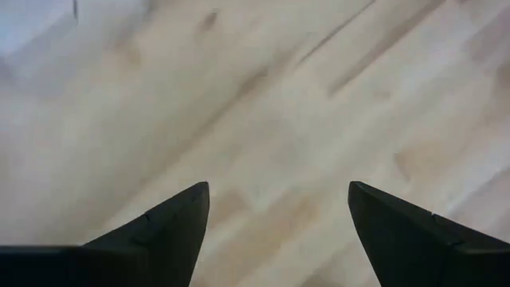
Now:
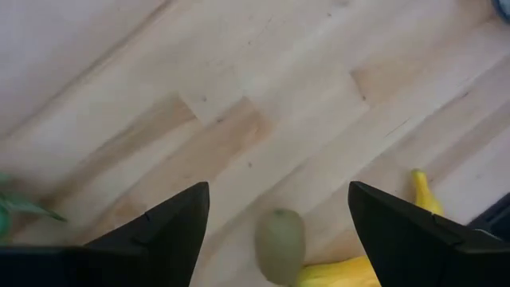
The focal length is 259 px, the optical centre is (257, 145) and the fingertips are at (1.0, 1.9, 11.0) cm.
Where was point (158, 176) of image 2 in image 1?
[216, 261]
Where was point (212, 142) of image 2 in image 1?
[265, 228]
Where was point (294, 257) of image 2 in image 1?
out of view
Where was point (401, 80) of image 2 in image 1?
[443, 159]
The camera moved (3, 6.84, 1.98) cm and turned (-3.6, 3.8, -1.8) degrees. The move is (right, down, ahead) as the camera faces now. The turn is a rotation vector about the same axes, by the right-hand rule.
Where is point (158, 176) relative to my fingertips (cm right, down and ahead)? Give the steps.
In image 1: (216, 261)
Lens distortion: small
Corrected for the turn = (216, 261) rotated by (3.6, -3.8, 1.8) degrees = (196, 242)
Disparity in y = 242 − 176 = 66 px
Pixels from centre = 242 − 145 = 97 px
Depth = (focal length × move down − pixels from centre × move ahead) / disparity = (259 × 6.84 − 97 × 1.98) / 66 = (1771.56 − 192.06) / 66 = 1579.5 / 66 = 23.9 cm
Right of the camera = (x − centre x) × depth / focal length = (158 − 257) × 23.9 / 259 = -9.1 cm
Down from the camera = (y − centre y) × depth / focal length = (176 − 145) × 23.9 / 259 = 2.9 cm
Offset = (right, down, depth) − fingertips = (-9.1, 2.9, 23.9) − (1.0, 1.9, 11.0) = (-10.1, 1.0, 12.9) cm
Between the fingers? no
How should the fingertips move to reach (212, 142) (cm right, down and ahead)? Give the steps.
In image 1: (265, 228)
Lens distortion: small
Corrected for the turn = (265, 228) rotated by (3.6, -3.8, 1.8) degrees = (246, 210)
Disparity in y = 210 − 142 = 68 px
Pixels from centre = 210 − 145 = 65 px
Depth = (focal length × move down − pixels from centre × move ahead) / disparity = (259 × 6.84 − 65 × 1.98) / 68 = (1771.56 − 128.7) / 68 = 1642.86 / 68 = 24.2 cm
Right of the camera = (x − centre x) × depth / focal length = (212 − 257) × 24.2 / 259 = -4.2 cm
Down from the camera = (y − centre y) × depth / focal length = (142 − 145) × 24.2 / 259 = -0.3 cm
Offset = (right, down, depth) − fingertips = (-4.2, -0.3, 24.2) − (1.0, 1.9, 11.0) = (-5.2, -2.2, 13.2) cm
Between the fingers? no
